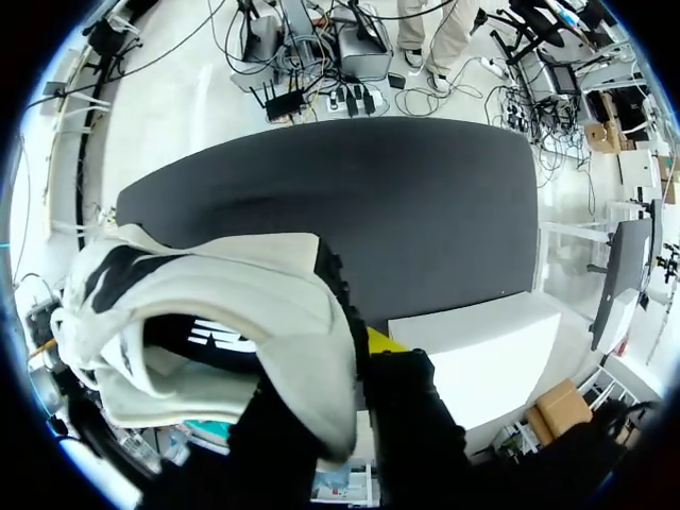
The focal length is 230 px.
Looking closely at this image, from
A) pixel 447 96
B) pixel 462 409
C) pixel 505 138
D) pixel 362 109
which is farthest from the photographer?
pixel 447 96

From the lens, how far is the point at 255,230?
415mm

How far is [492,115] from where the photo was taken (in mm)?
1003

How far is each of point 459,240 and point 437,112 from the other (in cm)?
103.1

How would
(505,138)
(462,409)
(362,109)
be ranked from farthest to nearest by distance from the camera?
(362,109) → (505,138) → (462,409)

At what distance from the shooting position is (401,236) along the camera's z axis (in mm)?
412

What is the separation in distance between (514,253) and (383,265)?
32.3 centimetres

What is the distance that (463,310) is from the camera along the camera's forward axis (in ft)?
1.37

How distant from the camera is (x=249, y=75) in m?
0.73

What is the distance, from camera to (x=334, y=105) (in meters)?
0.93

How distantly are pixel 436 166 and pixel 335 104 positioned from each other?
0.80m

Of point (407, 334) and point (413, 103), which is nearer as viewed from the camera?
point (407, 334)

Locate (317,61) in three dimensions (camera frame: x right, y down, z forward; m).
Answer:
(-0.141, -0.963, 0.833)

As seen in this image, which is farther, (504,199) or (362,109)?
(362,109)

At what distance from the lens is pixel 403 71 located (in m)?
0.97

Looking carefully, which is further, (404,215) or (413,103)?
(413,103)

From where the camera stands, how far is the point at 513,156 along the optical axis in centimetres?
36.9

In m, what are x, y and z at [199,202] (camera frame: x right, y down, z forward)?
(-0.320, -0.104, 0.409)

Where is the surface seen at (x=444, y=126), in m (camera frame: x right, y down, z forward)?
(0.200, -0.246, 0.368)

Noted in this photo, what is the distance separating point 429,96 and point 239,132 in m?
1.14

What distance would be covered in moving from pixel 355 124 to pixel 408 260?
0.28 metres

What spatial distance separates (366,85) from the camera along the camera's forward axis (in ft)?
2.92

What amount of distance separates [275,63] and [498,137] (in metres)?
0.98
